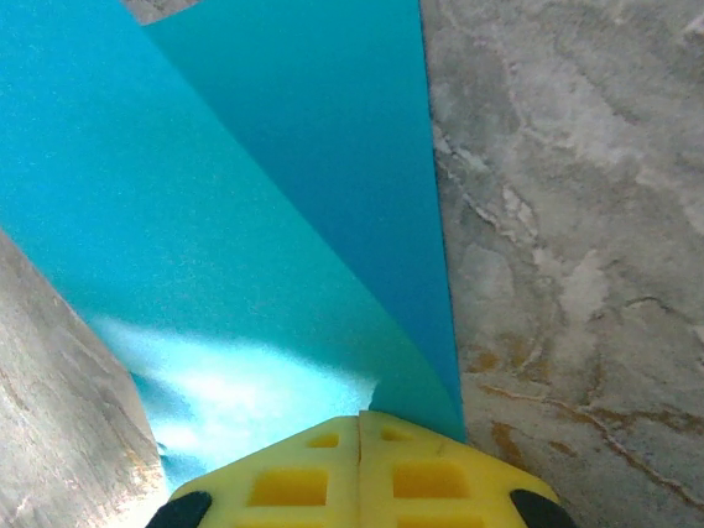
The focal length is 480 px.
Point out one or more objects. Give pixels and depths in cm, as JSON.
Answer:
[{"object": "sheet", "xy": [207, 205], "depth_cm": 10.1}]

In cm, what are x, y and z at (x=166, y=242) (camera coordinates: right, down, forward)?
(-4.3, -0.5, 11.3)

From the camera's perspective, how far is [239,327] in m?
0.106

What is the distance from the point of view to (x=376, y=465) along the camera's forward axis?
0.232ft

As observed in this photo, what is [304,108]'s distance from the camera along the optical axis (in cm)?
8.2

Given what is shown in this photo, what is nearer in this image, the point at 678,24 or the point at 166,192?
the point at 678,24

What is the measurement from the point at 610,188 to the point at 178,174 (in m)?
0.083

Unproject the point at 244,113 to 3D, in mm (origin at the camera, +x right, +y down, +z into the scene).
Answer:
(-20, -28, 89)

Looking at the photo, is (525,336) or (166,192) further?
(166,192)

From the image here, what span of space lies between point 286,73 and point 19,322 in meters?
0.173

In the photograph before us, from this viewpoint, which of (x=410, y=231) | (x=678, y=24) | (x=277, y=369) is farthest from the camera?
(x=277, y=369)

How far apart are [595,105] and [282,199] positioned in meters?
0.053

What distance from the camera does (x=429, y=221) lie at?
0.248 ft

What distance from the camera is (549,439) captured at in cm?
7.4

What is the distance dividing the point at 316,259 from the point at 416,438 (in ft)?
0.115

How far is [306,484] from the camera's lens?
0.072 metres

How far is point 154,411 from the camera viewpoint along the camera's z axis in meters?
0.141

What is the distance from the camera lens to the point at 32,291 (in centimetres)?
17.7
